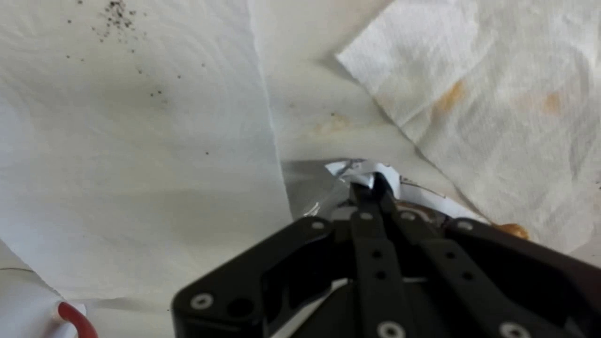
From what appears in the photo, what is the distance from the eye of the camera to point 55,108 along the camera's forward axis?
0.541ft

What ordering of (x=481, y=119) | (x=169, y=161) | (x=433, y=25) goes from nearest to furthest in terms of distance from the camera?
(x=433, y=25)
(x=481, y=119)
(x=169, y=161)

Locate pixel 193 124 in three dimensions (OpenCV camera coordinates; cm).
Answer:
(-5.2, -2.2, 16.6)

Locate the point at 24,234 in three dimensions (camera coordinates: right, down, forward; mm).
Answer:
(-177, 41, 220)

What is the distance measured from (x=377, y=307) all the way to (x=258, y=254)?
43mm

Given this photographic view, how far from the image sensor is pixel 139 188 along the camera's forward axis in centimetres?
19.2

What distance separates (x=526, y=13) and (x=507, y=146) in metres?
0.060

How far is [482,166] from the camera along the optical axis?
0.172 meters

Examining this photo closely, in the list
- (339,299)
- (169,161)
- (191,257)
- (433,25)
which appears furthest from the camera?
(191,257)

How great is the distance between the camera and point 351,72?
0.475ft

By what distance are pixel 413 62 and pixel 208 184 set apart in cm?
11.9

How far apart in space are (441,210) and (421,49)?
8.0 centimetres

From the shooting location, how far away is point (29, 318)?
0.219 m

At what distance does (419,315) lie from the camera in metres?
0.083

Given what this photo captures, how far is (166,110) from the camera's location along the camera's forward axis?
0.162 metres

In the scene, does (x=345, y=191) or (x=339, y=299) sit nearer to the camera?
(x=339, y=299)

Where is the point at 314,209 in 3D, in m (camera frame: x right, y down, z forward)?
(0.006, 0.022, 0.190)

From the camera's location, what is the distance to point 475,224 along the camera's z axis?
0.397 feet

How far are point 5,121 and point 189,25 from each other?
0.112 m

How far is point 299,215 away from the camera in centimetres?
19.6

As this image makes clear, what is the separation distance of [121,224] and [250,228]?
0.079m

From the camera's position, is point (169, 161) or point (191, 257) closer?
point (169, 161)

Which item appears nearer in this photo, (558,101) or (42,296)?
(558,101)
